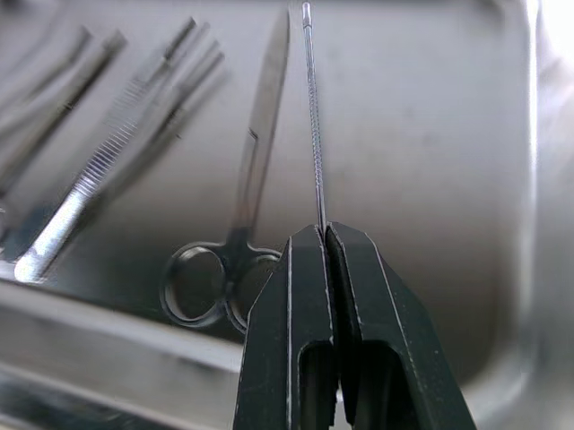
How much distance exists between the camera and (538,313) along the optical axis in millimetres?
100

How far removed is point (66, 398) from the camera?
104mm

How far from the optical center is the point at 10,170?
159 millimetres

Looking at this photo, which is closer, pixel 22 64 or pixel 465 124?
pixel 465 124

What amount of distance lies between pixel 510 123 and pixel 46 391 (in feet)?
0.604

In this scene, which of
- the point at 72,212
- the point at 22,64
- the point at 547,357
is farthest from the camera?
the point at 22,64

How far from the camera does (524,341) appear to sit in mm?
100

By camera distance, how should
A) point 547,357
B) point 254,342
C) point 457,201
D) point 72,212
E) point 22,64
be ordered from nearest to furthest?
point 254,342, point 547,357, point 457,201, point 72,212, point 22,64

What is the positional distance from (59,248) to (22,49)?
0.448 ft

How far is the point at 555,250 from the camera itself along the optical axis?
0.354 ft

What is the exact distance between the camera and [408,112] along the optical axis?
13.8 cm

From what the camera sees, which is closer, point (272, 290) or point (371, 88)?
point (272, 290)

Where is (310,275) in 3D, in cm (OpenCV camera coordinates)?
(0.5, 1.3, 7.0)

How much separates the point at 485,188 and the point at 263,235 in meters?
0.080

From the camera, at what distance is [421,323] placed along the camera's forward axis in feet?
0.202

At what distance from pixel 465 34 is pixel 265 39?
0.293ft

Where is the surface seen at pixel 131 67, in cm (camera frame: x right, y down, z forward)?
(-7.9, -7.3, 17.5)

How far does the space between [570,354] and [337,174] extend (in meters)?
0.088

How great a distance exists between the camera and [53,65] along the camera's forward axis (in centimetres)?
18.7

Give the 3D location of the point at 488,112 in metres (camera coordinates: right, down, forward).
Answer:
(0.078, -0.039, 0.134)

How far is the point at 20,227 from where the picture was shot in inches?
5.66

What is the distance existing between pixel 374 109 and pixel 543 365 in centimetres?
10.2
